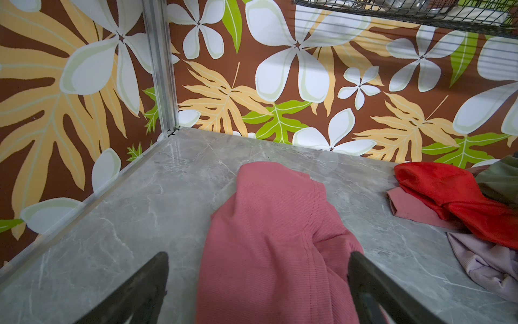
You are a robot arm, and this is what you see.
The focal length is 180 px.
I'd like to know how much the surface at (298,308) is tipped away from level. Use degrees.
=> 20
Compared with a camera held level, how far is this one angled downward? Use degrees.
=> 33
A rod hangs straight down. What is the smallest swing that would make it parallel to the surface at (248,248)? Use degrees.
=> 64
